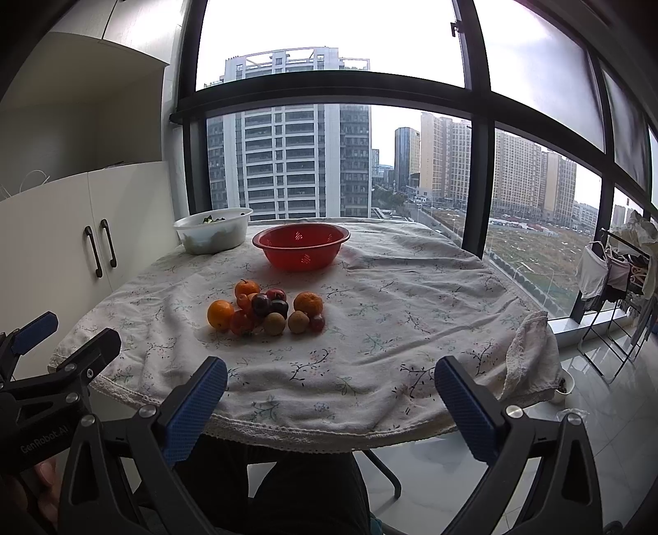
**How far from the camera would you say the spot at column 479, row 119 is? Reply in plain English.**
The spot at column 479, row 119 has a depth from the camera of 0.780 m.

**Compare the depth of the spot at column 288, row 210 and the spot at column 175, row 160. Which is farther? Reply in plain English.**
Of the spot at column 288, row 210 and the spot at column 175, row 160, the one sitting further away is the spot at column 288, row 210.

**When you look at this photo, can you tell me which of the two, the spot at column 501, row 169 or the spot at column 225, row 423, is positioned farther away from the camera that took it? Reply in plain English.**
Checking the spot at column 501, row 169 against the spot at column 225, row 423, the farther from the camera turns out to be the spot at column 501, row 169.

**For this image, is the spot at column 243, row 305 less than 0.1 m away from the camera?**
No

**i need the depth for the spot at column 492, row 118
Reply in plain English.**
The z-distance from the camera to the spot at column 492, row 118 is 0.733 m.

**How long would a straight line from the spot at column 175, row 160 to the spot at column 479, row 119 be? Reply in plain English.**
A string stretched from the spot at column 175, row 160 to the spot at column 479, row 119 would measure 1.274 m.

